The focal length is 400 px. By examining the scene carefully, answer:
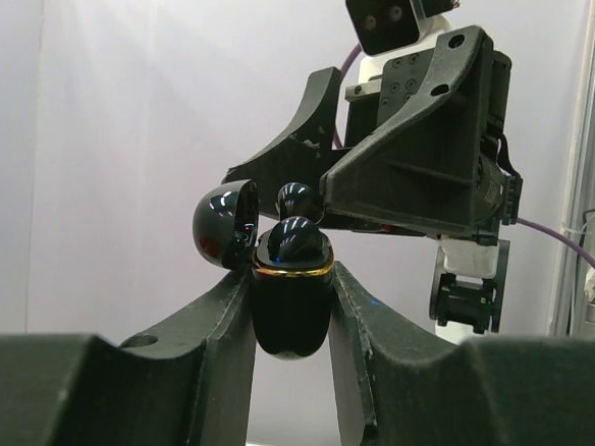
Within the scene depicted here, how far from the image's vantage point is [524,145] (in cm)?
70.2

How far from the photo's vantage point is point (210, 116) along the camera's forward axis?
76.1 centimetres

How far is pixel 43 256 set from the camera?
0.831 m

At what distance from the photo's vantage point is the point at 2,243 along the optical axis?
77.0cm

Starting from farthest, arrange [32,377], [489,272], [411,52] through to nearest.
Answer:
[489,272] → [411,52] → [32,377]

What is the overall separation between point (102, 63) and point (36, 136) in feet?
0.688

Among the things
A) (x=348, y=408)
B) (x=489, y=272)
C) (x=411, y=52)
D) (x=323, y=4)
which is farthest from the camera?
(x=323, y=4)

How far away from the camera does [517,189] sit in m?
0.319

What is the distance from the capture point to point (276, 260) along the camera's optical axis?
115 mm

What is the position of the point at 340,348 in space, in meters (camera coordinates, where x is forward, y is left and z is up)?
(0.094, -0.010, -0.030)

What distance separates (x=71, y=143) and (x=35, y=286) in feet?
1.034

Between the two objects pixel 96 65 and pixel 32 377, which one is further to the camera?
pixel 96 65

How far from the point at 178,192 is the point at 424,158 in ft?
2.188

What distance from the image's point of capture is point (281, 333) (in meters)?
0.118

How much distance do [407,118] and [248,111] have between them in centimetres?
62.4

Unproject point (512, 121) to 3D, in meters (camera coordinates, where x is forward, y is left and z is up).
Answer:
(0.703, -0.383, 0.180)

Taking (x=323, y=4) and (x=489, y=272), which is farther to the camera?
(x=323, y=4)

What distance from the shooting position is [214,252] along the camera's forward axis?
121mm

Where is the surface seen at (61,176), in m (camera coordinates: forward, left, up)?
(0.814, 0.485, 0.095)

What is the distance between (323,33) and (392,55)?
0.534 m

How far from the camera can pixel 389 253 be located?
733 mm

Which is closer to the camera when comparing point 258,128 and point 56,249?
point 258,128

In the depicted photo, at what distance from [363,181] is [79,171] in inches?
31.90
